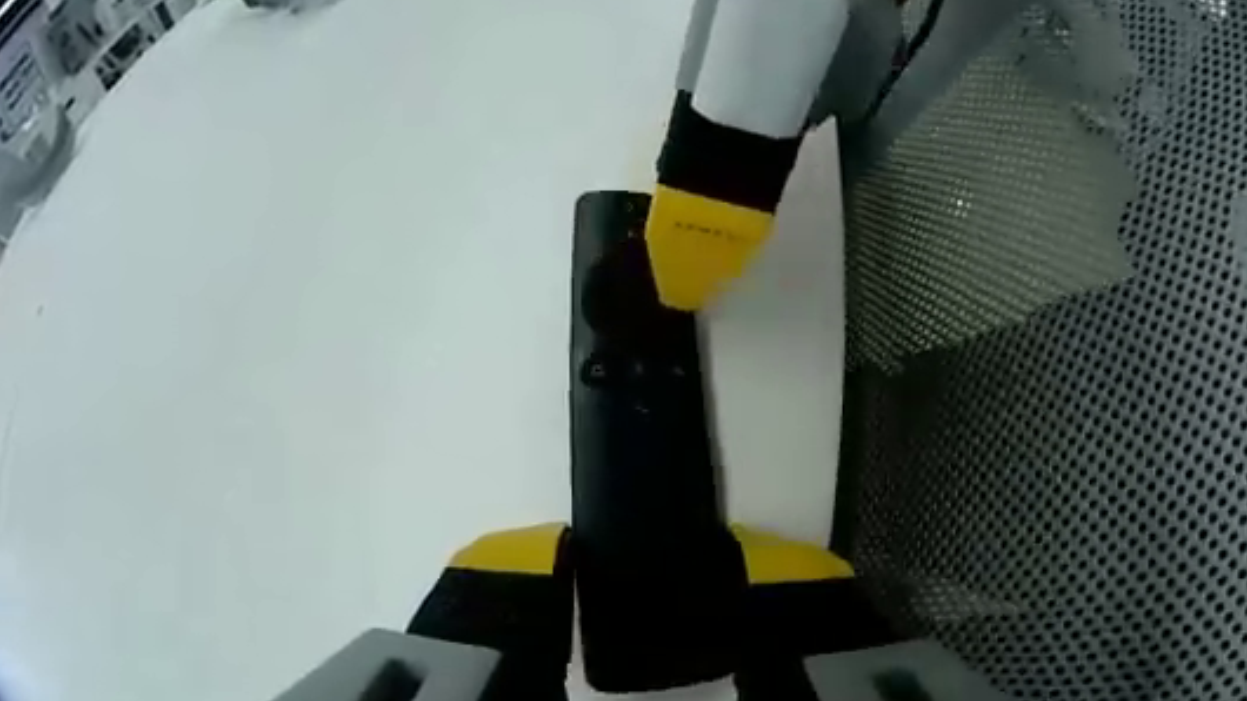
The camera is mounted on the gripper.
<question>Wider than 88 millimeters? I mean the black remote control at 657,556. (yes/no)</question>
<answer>no</answer>
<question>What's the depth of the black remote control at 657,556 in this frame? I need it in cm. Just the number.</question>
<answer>10.4</answer>
